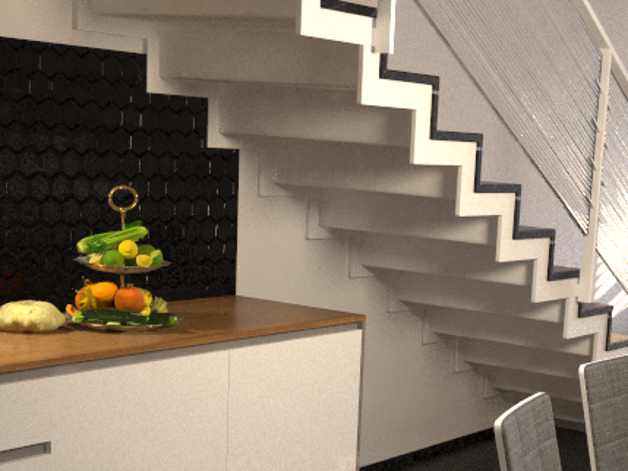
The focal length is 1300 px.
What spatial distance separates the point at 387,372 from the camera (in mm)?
5771

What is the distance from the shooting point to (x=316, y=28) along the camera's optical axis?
376 centimetres

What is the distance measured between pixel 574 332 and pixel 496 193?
0.90 metres

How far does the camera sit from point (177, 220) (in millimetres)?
4649

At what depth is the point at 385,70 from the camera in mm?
4019

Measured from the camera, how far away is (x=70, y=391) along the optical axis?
11.6 feet

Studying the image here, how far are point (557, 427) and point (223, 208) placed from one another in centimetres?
285

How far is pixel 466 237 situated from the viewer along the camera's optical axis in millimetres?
4830

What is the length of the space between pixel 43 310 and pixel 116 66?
94 cm

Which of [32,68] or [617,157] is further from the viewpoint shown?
[617,157]

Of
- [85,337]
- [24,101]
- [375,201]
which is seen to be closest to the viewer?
[85,337]

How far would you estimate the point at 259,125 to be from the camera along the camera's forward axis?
465 centimetres

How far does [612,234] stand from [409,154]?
1146 mm

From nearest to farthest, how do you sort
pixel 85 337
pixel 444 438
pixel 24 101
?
1. pixel 85 337
2. pixel 24 101
3. pixel 444 438

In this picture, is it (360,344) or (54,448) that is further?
(360,344)

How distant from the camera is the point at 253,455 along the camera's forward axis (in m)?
4.13

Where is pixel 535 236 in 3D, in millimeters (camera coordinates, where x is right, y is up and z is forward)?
(826, 3, 4856)

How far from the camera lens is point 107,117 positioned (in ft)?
14.3

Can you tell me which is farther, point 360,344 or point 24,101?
point 360,344

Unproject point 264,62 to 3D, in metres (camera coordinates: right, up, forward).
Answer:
(-0.15, 0.54, 4.24)

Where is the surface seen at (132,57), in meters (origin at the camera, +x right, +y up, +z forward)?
(-0.57, 0.56, 4.44)

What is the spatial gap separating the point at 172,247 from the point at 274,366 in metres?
0.69

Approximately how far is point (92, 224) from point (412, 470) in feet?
7.21
